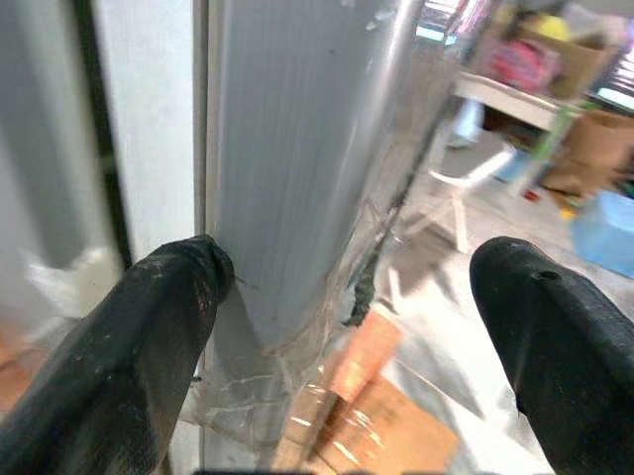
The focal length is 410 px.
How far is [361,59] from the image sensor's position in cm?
7.2

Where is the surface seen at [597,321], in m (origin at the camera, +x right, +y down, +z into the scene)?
(0.044, 0.014, 0.064)

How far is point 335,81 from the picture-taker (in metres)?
0.07

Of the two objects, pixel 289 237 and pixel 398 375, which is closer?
pixel 289 237

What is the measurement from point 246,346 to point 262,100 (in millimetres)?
69

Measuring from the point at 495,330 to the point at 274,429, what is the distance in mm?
91

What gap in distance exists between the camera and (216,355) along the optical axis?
12.3cm

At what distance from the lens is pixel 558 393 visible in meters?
0.07

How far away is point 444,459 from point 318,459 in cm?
28.1

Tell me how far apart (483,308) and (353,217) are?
38 millimetres

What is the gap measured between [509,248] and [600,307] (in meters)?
0.03

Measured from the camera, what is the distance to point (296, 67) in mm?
73

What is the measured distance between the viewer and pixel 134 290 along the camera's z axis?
69 mm

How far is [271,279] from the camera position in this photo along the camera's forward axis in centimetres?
9.8

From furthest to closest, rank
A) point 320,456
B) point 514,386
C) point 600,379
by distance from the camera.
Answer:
point 320,456 → point 514,386 → point 600,379

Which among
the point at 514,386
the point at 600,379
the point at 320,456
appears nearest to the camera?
the point at 600,379

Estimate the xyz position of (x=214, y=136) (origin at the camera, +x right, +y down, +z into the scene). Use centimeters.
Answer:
(-2.4, -2.2, 9.0)

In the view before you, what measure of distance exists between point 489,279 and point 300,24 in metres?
0.07

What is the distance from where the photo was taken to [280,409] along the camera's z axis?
0.437 ft

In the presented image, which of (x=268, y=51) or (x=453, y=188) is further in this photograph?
(x=453, y=188)

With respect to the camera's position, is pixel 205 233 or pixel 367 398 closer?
pixel 205 233

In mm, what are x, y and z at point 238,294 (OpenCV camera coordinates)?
(-21, 15, 103)

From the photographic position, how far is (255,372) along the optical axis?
121 millimetres
